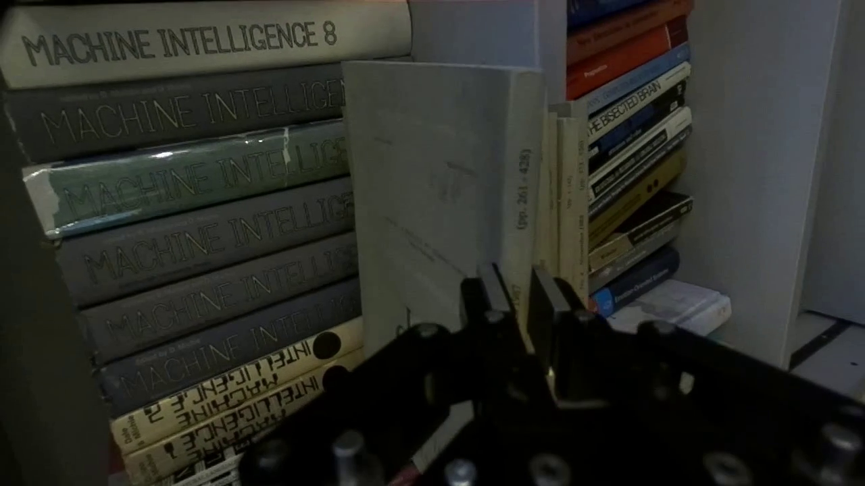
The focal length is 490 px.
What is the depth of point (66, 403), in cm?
45.3
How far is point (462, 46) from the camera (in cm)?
32.7
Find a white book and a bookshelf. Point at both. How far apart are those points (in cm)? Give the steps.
White book: pixel (695, 308), depth ≈ 59.9 cm
Bookshelf: pixel (764, 42), depth ≈ 52.0 cm
Difference across the image ≈ 29.1 cm
Depth difference = 59.9 - 52.0 = 7.9 cm
Straight-line distance = sqrt(difference across the image^2 + depth difference^2) = sqrt(29.1^2 + 7.9^2) = 30.2 cm
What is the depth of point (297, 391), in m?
0.387
